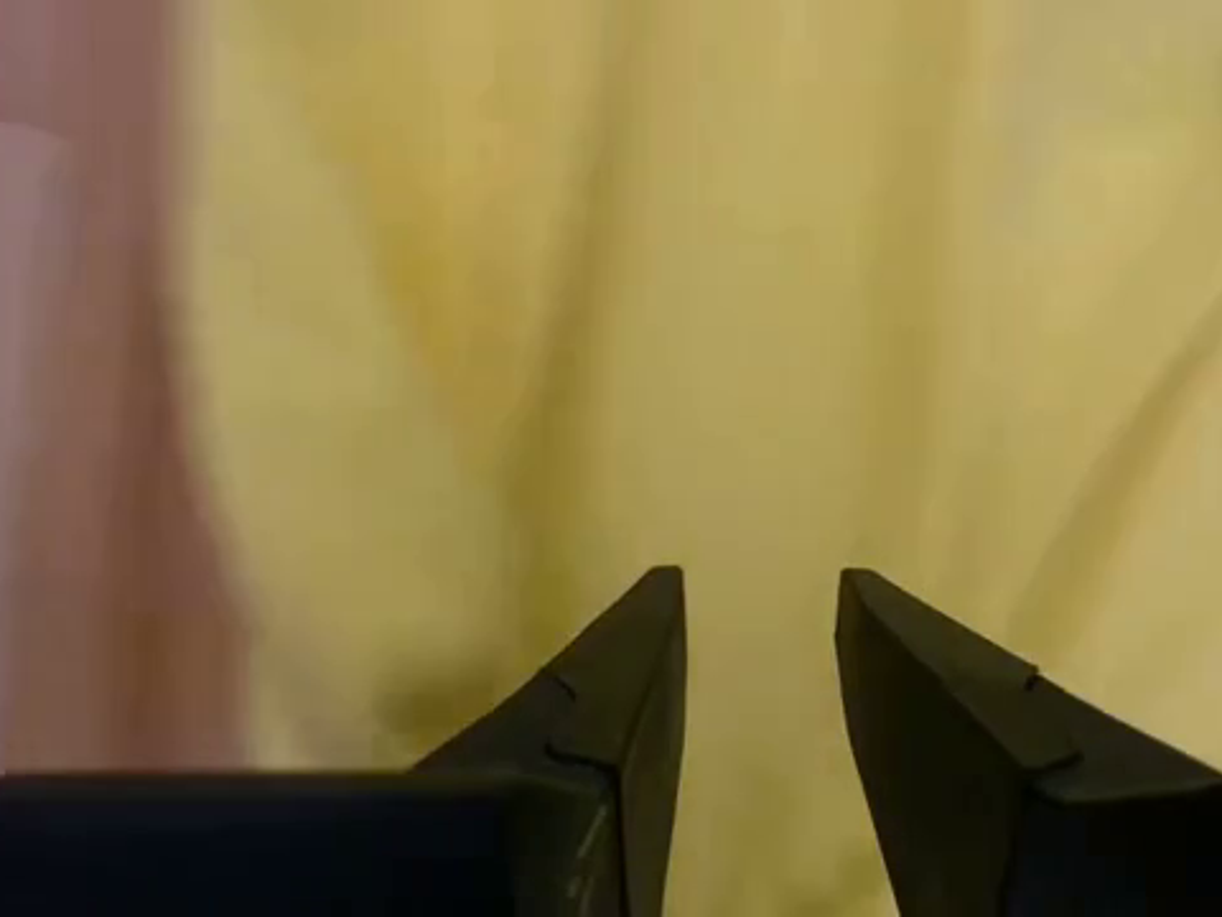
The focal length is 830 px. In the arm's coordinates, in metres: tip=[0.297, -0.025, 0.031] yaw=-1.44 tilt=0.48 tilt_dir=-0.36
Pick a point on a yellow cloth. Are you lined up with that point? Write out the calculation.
Yellow cloth: pixel (978, 294)
Spot straight below the gripper: (709, 588)
Offset right in the picture: about 0.054 m
Offset up in the picture: about 0.056 m
Picture right, in the arm's axes = (cos(yaw), sin(yaw)) = (cos(-1.44), sin(-1.44)) = (0.130, -0.991)
Picture up, in the arm's axes = (-sin(yaw), cos(yaw)) = (0.991, 0.130)
Move = offset right * picture right + offset up * picture up = 0.054 * (0.130, -0.991) + 0.056 * (0.991, 0.130) = (0.063, -0.046) m
Goal = tip + move = (0.297, -0.025) + (0.063, -0.046) = (0.360, -0.071) m
Distance to move = sqrt(0.063^2 + (-0.046)^2) = 0.078 m
Lined up (within 0.02 m)? 0.078 >= 0.02, so no
